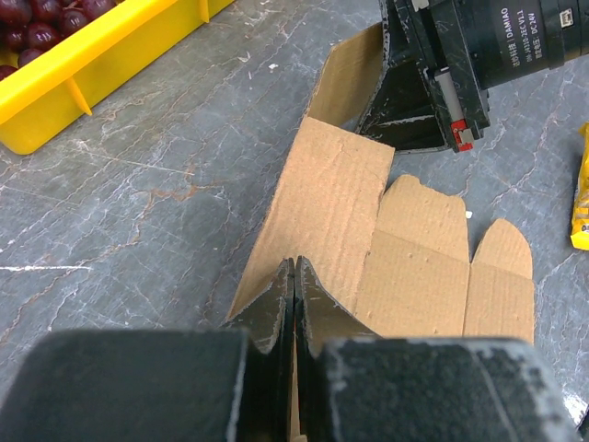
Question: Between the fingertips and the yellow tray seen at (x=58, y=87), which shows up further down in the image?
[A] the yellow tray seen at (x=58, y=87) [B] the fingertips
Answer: B

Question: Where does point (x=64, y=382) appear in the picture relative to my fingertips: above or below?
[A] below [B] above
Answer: A

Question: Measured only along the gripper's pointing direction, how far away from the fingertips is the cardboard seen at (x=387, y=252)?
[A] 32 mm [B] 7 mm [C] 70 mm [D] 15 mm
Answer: C

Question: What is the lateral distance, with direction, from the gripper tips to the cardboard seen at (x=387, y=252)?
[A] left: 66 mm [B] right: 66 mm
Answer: B

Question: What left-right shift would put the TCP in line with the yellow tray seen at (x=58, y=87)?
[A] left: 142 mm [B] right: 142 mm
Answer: A

